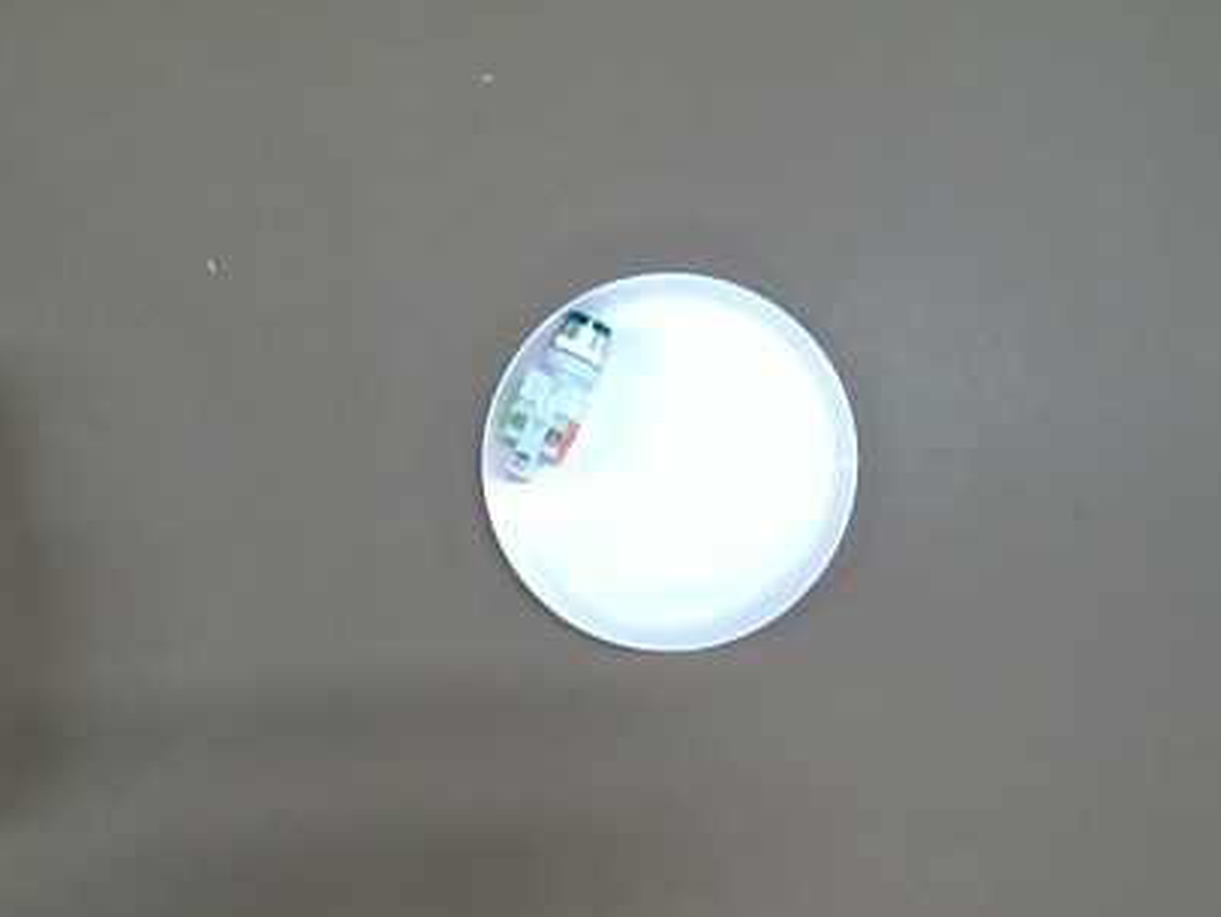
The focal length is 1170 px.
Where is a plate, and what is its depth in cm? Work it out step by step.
Pixel: (693, 512)
Edges: (669, 275), (669, 650)
Size in the image = 650 - 275 = 375 px
True size ~ 18.6 cm
Distance = focal length * true size / size in the image = 1170 * 18.6 / 375 = 58.0 cm
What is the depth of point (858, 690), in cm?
59.8
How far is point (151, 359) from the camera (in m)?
0.59
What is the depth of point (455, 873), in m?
0.61
